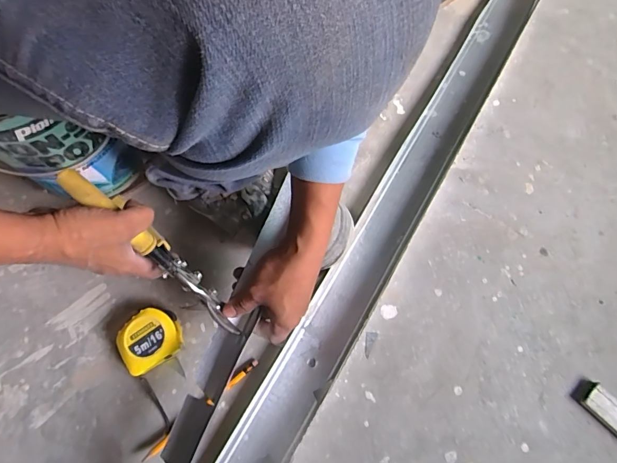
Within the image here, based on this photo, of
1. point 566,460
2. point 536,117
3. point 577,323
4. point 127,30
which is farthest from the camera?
point 536,117

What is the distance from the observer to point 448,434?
46.8 centimetres

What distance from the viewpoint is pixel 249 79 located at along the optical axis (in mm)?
129

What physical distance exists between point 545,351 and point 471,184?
0.827ft

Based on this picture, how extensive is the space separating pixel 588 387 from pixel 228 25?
581 mm

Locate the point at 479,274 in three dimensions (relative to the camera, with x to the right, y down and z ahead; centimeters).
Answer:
(24.1, 6.1, 53.3)

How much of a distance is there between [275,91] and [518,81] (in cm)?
66.0

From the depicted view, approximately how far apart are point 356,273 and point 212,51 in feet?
1.509

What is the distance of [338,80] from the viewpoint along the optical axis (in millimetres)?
138

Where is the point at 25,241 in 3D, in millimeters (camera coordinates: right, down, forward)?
(-232, 8, 335)

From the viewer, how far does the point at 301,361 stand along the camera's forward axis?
1.685 feet

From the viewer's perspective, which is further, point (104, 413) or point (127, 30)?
point (104, 413)

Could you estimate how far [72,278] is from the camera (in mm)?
555

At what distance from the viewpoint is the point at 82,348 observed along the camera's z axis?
522 mm

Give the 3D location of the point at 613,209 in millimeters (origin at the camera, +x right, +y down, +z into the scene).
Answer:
(459, -33, 561)

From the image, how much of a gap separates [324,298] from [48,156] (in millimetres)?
382

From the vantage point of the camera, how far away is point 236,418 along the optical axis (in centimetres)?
48.3

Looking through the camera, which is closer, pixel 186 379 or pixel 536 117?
pixel 186 379

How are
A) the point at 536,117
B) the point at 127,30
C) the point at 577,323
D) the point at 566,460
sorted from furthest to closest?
the point at 536,117 → the point at 577,323 → the point at 566,460 → the point at 127,30

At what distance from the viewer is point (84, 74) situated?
146mm

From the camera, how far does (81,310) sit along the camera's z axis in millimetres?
540

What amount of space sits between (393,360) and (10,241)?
1.378 ft

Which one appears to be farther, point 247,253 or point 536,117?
point 536,117
